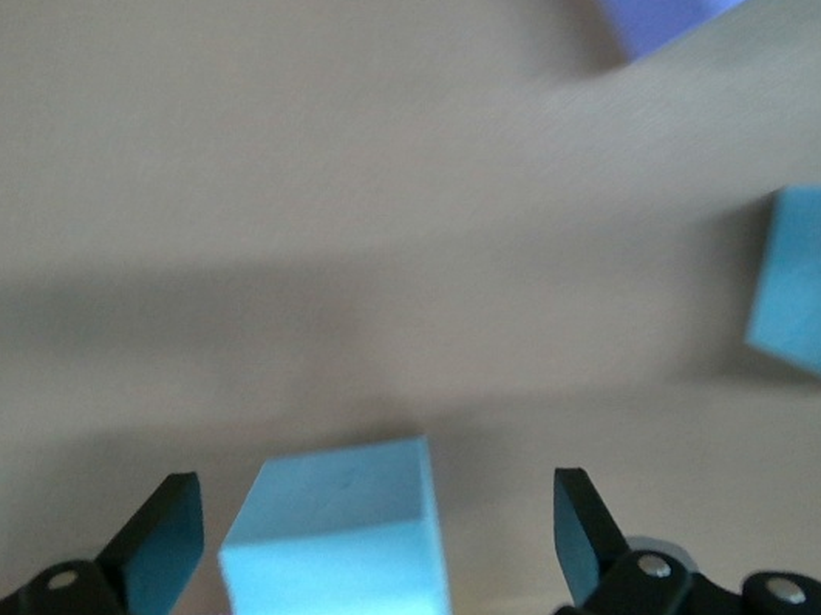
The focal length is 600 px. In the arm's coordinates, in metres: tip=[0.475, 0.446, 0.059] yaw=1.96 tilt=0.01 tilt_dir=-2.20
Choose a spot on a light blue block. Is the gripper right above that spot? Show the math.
Light blue block: pixel (337, 540)
Going straight down, the gripper lands at: (388, 406)
Gap right in the picture ≈ -0.011 m
Gap up in the picture ≈ -0.013 m
Picture right, in the arm's axes = (cos(yaw), sin(yaw)) = (cos(1.96), sin(1.96)) = (-0.379, 0.925)
Picture up, in the arm's axes = (-sin(yaw), cos(yaw)) = (-0.925, -0.379)
Move = gap right × picture right + gap up × picture up = -0.011 × (-0.379, 0.925) + (-0.013) × (-0.925, -0.379) = (0.016, -0.005) m
New position = tip + move = (0.475, 0.446) + (0.016, -0.005) = (0.491, 0.441) m
Length of the move = √(0.016² + (-0.005)²) = 0.017 m
Lined up (within 0.02 m)? 0.017 < 0.02, so yes
